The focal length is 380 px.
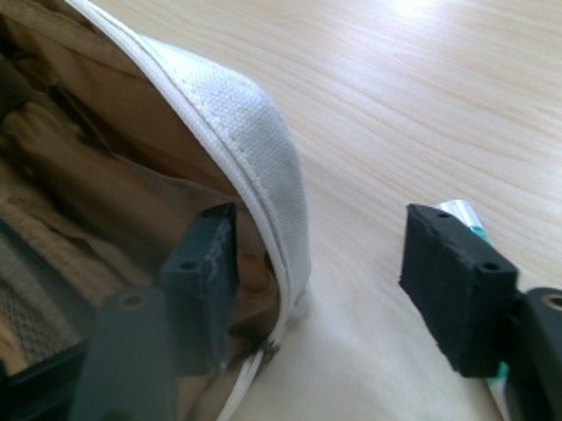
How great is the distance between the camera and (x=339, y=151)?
8.66 inches

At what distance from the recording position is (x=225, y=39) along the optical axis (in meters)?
0.293

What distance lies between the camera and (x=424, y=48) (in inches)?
10.82

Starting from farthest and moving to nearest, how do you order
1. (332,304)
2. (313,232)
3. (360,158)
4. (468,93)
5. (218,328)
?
1. (468,93)
2. (360,158)
3. (313,232)
4. (332,304)
5. (218,328)

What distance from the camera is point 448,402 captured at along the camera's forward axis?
5.65 inches

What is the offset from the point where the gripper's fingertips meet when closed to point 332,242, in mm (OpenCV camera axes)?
(15, 7, 74)

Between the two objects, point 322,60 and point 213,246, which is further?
point 322,60

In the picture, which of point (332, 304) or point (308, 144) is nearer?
point (332, 304)

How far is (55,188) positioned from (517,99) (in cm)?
27.9

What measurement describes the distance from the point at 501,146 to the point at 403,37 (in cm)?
12.0

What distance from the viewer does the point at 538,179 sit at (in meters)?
0.202

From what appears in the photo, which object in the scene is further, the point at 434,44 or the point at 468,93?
the point at 434,44

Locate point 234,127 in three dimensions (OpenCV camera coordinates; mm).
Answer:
(-11, -20, 91)

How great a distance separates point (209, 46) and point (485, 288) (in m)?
0.273

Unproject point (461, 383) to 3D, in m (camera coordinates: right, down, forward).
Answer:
(0.070, 0.068, 0.147)

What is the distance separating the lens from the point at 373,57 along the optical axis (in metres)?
0.271

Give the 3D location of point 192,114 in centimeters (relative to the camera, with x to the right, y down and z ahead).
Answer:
(-2.0, -2.2, 8.9)

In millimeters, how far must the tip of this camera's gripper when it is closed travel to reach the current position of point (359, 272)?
72

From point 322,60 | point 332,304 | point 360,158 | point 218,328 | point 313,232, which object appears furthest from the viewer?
point 322,60

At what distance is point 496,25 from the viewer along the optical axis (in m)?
0.289

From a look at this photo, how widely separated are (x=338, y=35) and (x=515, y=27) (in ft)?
0.444

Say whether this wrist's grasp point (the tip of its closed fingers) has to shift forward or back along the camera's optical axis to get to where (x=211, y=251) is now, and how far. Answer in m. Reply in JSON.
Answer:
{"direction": "back", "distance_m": 0.036}

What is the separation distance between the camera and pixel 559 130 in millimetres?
222

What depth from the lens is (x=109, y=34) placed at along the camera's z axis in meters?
0.096

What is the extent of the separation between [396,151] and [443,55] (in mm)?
105

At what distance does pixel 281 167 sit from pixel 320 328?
0.095 meters

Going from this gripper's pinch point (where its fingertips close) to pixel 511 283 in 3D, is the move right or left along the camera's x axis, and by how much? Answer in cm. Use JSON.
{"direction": "right", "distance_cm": 3.3}
